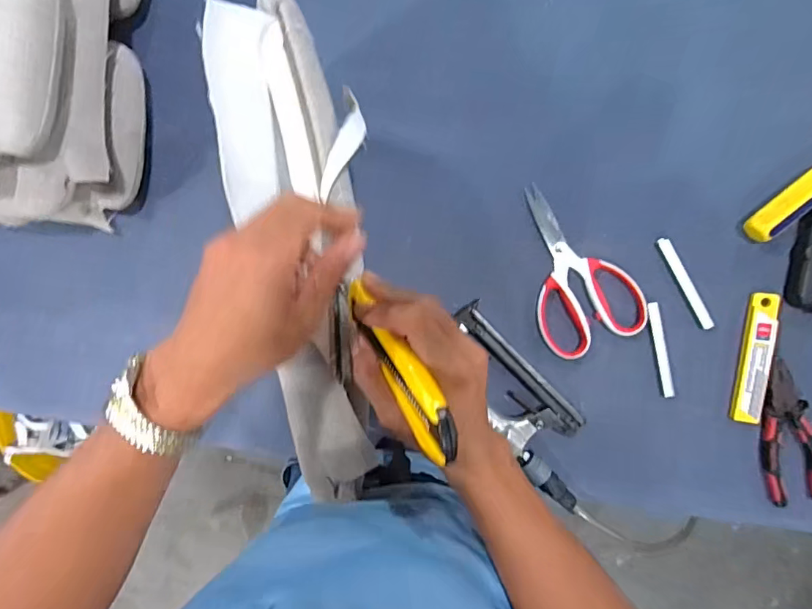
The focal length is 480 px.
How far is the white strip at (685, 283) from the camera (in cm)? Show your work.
Opposite edges: (660, 238), (709, 329)
Actual size across the line of sight ≈ 10.9 cm
Apparent size = sqrt((709 - 660)^2 + (329 - 238)^2) = 103 px
Distance from the camera = focal length * actual size / apparent size = 480 * 10.9 / 103 = 50.8 cm
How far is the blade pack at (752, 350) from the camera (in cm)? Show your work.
Opposite edges: (768, 293), (744, 424)
Actual size across the line of sight ≈ 13.7 cm
Apparent size = sqrt((768 - 744)^2 + (424 - 293)^2) = 133 px
Distance from the camera = focal length * actual size / apparent size = 480 * 13.7 / 133 = 49.4 cm
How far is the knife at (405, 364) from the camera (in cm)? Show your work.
Opposite edges: (358, 277), (452, 462)
Actual size across the line of sight ≈ 13.4 cm
Apparent size = sqrt((452 - 358)^2 + (462 - 277)^2) = 208 px
Distance from the camera = focal length * actual size / apparent size = 480 * 13.4 / 208 = 30.9 cm
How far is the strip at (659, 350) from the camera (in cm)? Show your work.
Opposite edges: (652, 302), (669, 398)
Actual size across the line of sight ≈ 10.4 cm
Apparent size = sqrt((669 - 652)^2 + (398 - 302)^2) = 97 px
Distance from the camera = focal length * actual size / apparent size = 480 * 10.4 / 97 = 51.5 cm
